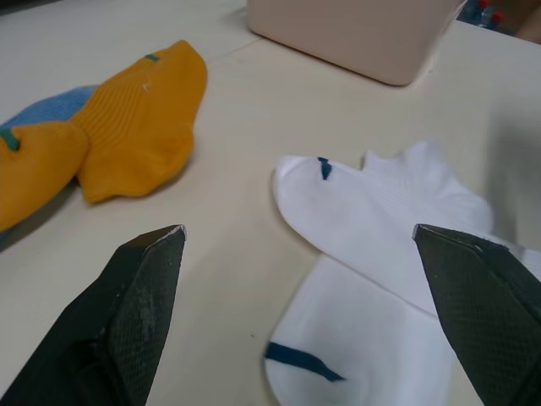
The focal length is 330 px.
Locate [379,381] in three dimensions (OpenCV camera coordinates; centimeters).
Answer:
(4.8, 7.9, 14.6)

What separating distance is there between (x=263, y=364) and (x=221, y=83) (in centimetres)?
25.4

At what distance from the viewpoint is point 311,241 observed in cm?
19.7

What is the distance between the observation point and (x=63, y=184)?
19.1 centimetres

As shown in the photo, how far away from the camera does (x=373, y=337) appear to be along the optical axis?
0.524ft

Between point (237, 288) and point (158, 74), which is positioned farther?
point (158, 74)

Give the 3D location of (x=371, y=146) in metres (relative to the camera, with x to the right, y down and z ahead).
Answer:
(0.082, -0.045, 0.271)

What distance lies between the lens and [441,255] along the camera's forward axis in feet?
0.283

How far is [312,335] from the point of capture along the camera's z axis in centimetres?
15.7

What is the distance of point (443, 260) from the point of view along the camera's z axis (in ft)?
0.281

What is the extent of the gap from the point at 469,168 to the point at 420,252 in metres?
0.205

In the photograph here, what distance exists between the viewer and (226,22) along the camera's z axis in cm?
43.4

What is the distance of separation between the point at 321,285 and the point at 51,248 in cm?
14.5

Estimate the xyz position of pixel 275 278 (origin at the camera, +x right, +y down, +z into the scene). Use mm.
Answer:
(2, 41, 178)

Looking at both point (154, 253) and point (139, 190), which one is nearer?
point (154, 253)

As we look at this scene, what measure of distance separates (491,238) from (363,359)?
4.98 inches

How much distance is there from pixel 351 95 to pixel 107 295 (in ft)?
1.038

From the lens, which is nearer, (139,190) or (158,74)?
(139,190)

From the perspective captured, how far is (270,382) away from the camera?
14.1 cm

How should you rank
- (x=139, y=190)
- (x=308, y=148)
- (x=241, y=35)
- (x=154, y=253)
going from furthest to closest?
(x=241, y=35) → (x=308, y=148) → (x=139, y=190) → (x=154, y=253)

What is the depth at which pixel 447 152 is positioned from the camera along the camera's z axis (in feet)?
0.910

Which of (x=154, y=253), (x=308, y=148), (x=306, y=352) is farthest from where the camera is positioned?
(x=308, y=148)

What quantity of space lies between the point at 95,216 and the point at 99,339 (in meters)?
0.158
